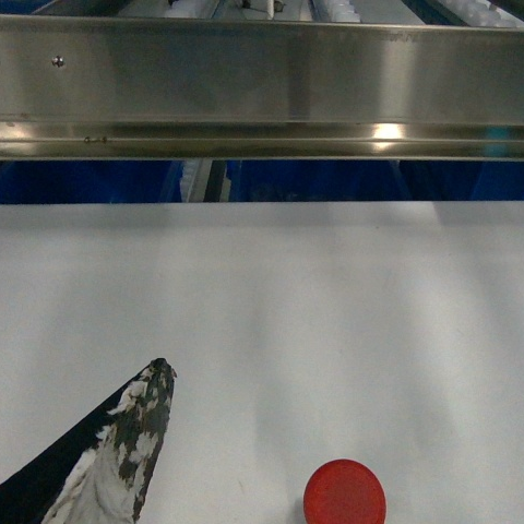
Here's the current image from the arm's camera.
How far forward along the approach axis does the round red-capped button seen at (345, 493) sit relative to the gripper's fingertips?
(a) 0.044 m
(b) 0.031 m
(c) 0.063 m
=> a
